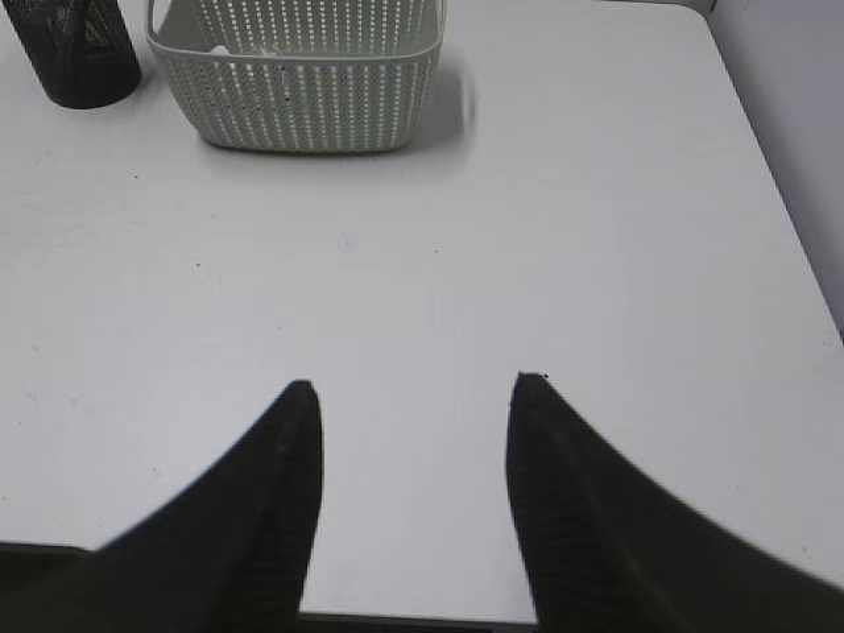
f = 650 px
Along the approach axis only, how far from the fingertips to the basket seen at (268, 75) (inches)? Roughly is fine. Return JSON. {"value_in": 14}
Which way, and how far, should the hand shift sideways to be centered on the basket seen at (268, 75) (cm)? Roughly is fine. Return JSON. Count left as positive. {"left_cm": 9}
